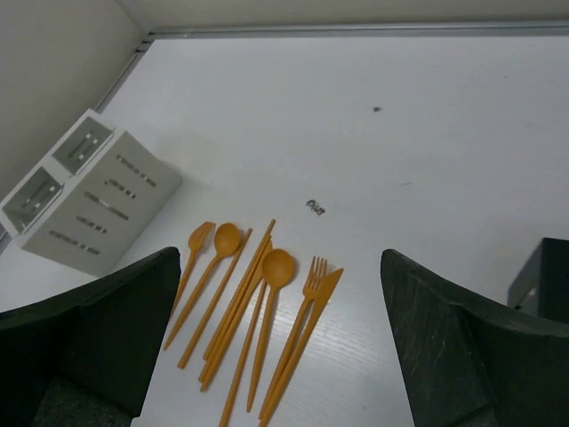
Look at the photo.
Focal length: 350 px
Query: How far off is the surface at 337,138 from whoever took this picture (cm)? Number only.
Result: 48.8
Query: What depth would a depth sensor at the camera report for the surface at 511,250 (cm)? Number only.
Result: 34.8
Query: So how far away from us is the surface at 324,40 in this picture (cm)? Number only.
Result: 59.5
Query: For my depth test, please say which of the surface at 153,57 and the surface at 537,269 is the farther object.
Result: surface at 153,57
